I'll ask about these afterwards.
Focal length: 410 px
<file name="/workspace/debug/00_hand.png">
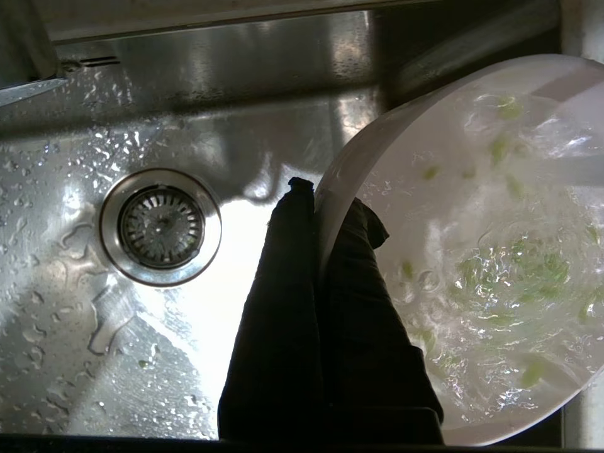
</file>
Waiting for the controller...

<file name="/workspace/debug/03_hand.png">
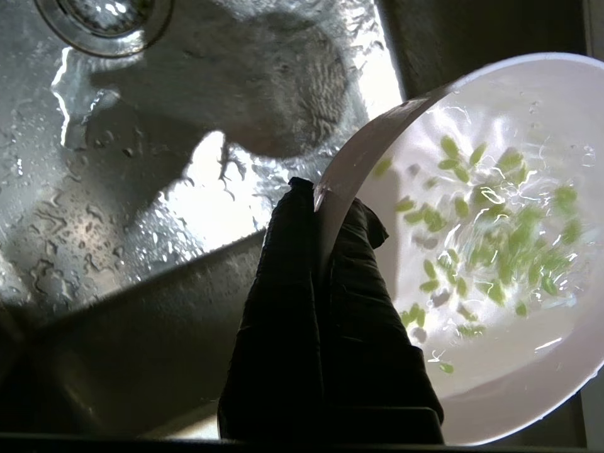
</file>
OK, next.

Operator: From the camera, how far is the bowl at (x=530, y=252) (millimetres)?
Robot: ~164 millimeters
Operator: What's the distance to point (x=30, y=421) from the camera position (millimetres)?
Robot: ~358 millimeters
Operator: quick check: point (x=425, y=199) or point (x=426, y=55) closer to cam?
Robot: point (x=425, y=199)
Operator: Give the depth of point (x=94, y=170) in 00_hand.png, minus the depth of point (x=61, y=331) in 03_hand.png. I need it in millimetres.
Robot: -54 millimeters
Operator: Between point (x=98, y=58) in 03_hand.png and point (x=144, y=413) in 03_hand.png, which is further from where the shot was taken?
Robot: point (x=144, y=413) in 03_hand.png
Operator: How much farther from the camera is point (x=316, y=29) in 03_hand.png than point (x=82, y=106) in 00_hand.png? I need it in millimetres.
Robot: 68 millimeters
